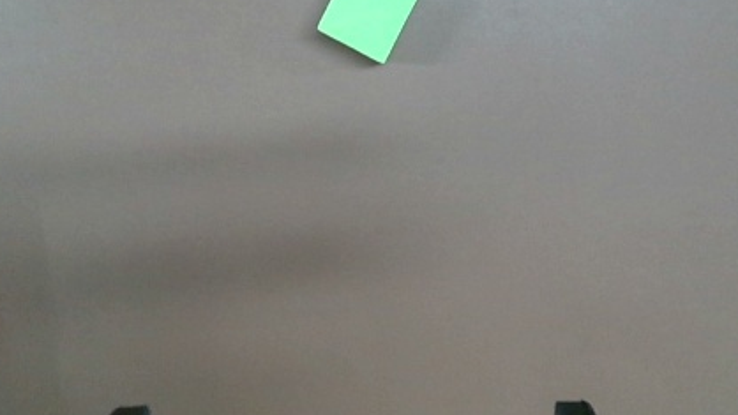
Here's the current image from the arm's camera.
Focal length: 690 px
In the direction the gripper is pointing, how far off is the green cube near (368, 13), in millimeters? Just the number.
394

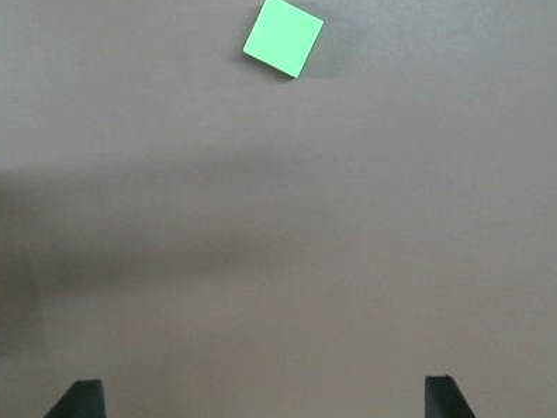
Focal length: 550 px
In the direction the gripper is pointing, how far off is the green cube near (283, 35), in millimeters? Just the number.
393

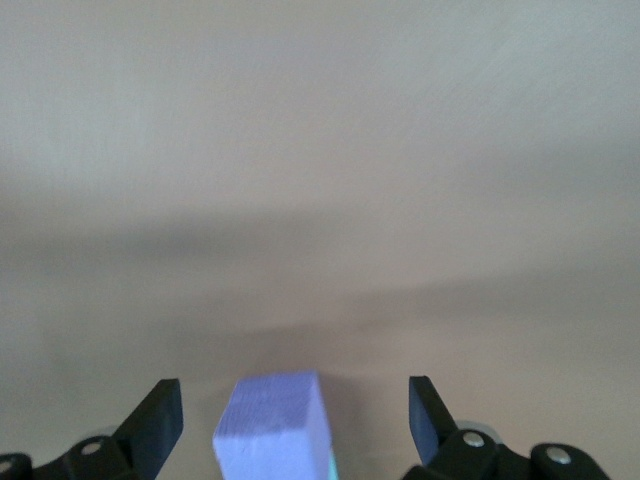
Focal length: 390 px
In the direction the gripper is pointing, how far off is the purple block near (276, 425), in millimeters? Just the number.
49

